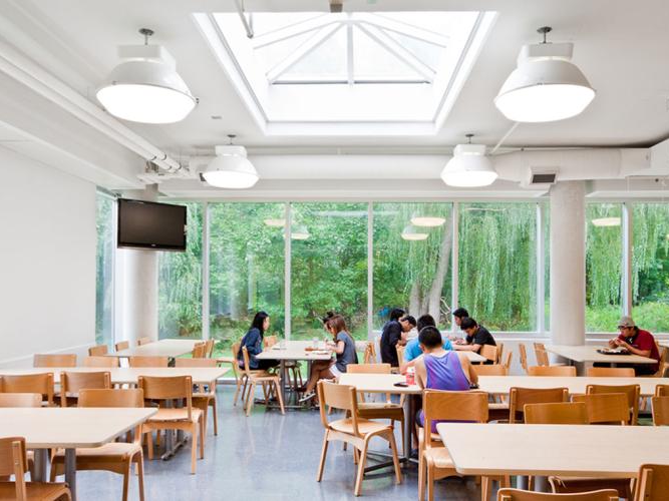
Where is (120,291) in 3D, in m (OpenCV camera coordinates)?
(-3.94, 0.75, 10.75)

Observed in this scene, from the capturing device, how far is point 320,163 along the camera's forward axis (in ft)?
29.6

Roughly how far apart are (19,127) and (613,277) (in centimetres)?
972

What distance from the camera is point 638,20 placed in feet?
14.9

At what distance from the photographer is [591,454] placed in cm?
313

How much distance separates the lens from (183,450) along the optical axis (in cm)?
615

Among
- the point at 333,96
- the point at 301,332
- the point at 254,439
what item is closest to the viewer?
the point at 254,439

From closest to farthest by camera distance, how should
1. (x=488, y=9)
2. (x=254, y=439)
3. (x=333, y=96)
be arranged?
(x=488, y=9), (x=254, y=439), (x=333, y=96)

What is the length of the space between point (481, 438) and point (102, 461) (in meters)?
2.59

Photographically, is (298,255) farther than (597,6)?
Yes

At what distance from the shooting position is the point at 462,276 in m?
10.8

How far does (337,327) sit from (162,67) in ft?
15.9

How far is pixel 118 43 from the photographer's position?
509 cm

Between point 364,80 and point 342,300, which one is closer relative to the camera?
point 364,80

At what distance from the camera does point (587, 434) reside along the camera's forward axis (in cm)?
357

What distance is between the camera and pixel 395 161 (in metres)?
8.92

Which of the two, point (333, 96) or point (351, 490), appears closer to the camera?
point (351, 490)

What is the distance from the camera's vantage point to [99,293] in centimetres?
1011

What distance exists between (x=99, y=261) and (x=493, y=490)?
768 centimetres

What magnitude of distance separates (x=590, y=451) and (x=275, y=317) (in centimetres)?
810

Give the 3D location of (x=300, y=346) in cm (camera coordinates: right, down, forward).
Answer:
(-55, 153, 929)

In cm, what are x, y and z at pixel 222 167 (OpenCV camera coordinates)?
(-143, -106, 742)

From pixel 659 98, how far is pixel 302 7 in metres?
4.61
